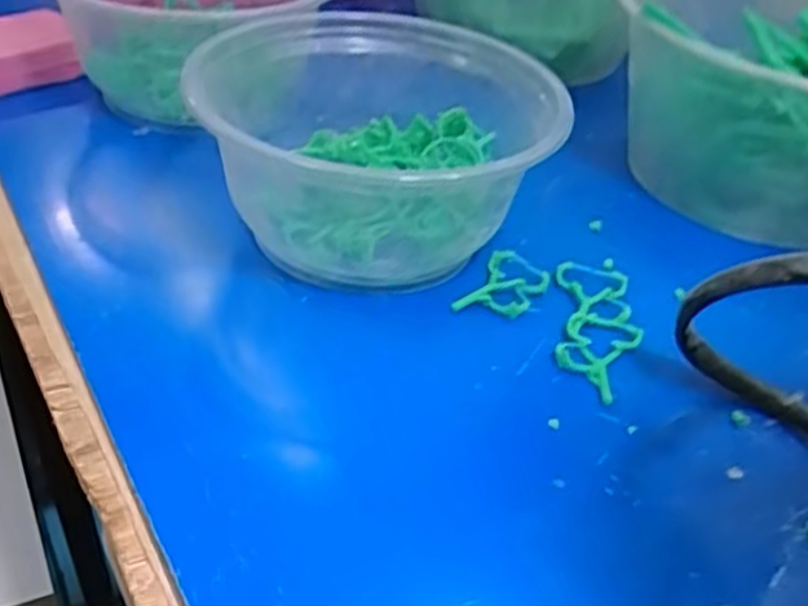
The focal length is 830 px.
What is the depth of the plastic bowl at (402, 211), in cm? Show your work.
Endpoints: (189, 108), (574, 108)
Real size ≈ 14.9 cm
Size in the image = 574 − 189 = 385 px
Depth = focal length × real size ÷ size in the image = 830 × 14.9 ÷ 385 = 32.1 cm
